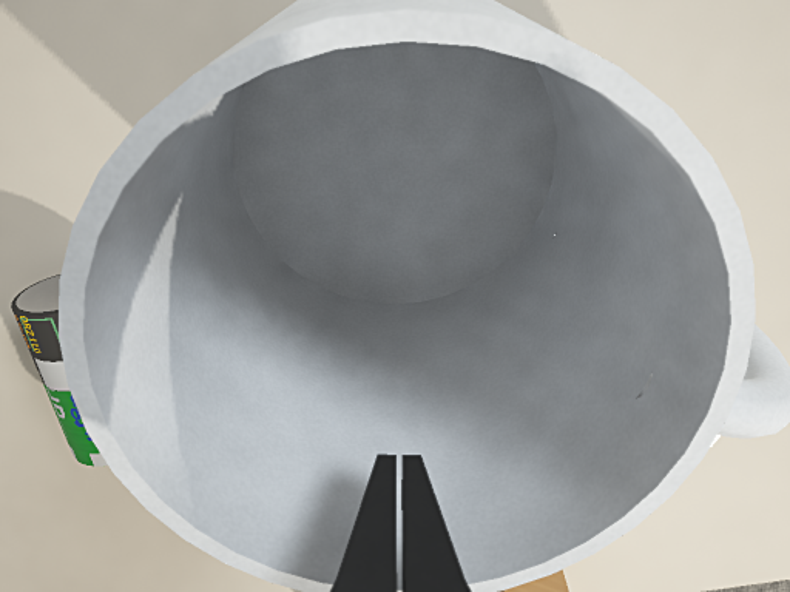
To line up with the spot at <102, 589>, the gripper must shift left.
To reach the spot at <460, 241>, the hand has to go right.
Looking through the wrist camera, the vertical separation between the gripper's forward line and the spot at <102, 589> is 0.14 m down.
